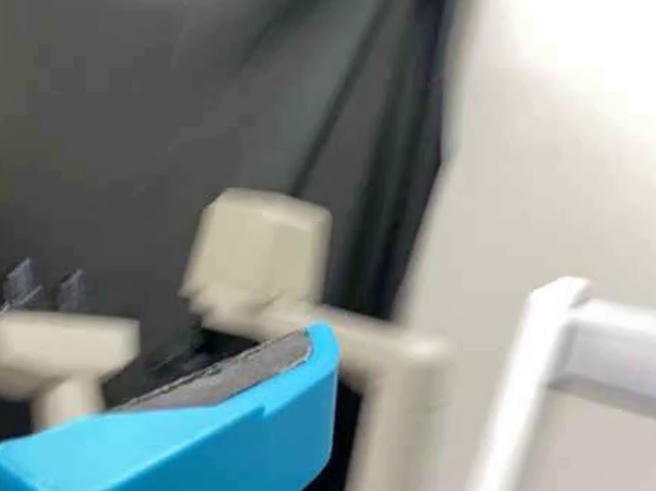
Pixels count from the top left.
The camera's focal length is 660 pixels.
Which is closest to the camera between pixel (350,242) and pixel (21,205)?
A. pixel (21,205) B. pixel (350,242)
A
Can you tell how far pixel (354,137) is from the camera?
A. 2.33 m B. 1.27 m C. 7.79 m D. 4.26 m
B
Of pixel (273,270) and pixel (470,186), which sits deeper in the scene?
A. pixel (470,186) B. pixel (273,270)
A
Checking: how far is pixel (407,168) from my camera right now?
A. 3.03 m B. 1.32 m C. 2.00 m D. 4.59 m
B
